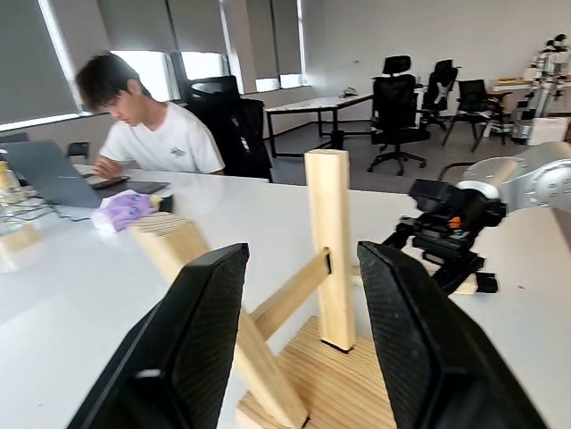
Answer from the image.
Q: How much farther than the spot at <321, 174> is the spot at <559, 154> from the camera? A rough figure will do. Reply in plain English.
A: From the viewpoint, the spot at <559, 154> is farther than the spot at <321, 174> by approximately 4 centimetres.
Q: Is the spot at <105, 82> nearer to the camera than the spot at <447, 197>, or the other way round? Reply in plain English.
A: Comparing the spot at <447, 197> and the spot at <105, 82>, the smaller distance from the camera belongs to the spot at <447, 197>.
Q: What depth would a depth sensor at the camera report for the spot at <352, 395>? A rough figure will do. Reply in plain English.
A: From the lens, the spot at <352, 395> is about 26 centimetres away.
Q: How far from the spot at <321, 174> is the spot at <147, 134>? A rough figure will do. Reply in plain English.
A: Straight-line distance, the spot at <147, 134> to the spot at <321, 174>: 115 centimetres.
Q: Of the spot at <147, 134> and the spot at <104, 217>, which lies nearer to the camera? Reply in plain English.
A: Of the spot at <104, 217> and the spot at <147, 134>, the one nearer the lens is the spot at <104, 217>.
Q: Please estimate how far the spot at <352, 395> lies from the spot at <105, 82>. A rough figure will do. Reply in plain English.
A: The spot at <105, 82> lies at a distance from the spot at <352, 395> of about 119 centimetres.
